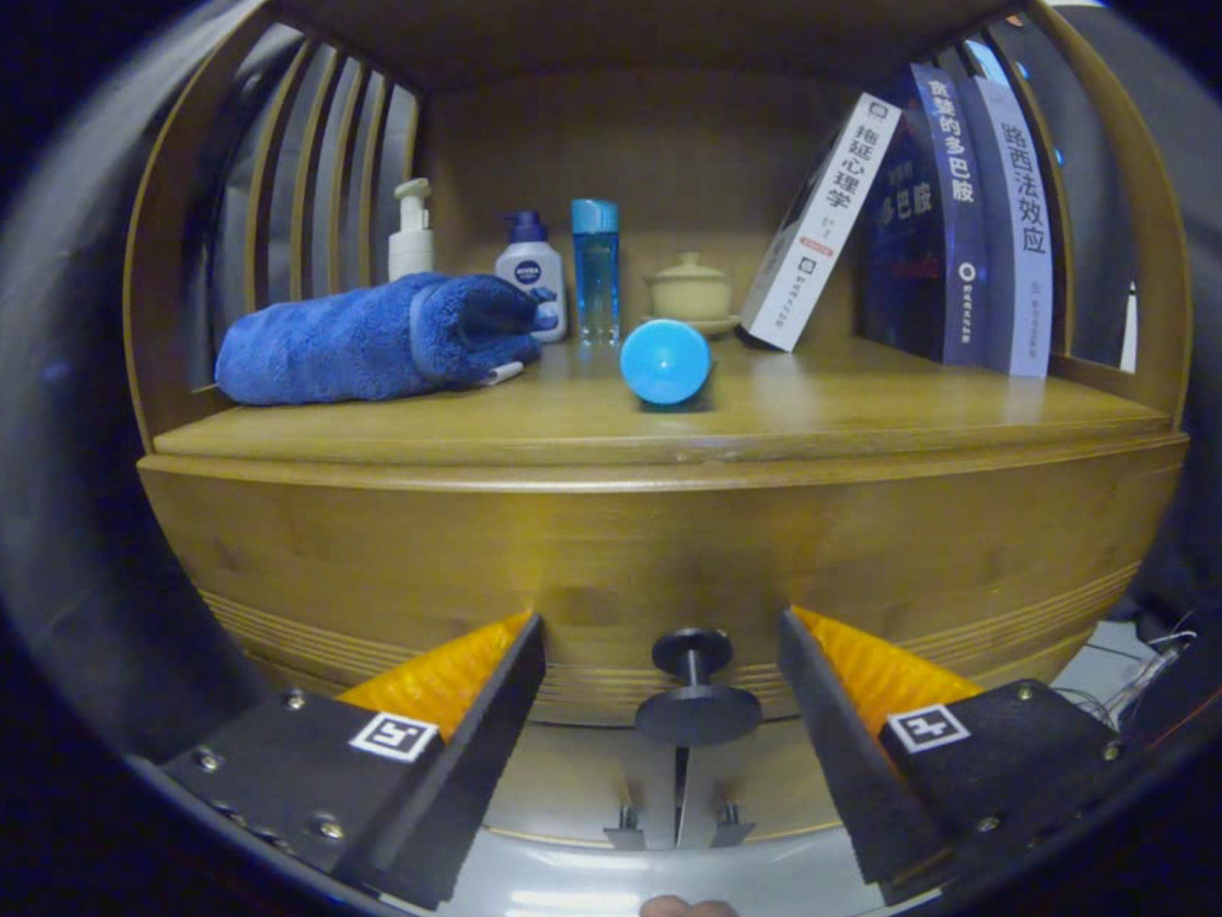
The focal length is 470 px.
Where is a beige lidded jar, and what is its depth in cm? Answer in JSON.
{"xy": [690, 289], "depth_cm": 35.5}
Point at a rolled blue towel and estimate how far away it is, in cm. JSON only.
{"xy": [365, 342], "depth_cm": 17.3}
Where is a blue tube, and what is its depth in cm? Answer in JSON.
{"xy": [596, 269], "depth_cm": 36.6}
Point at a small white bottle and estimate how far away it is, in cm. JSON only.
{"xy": [532, 272], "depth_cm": 37.6}
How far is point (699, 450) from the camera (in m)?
0.137
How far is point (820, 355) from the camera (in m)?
0.305
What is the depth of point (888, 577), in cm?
14.1
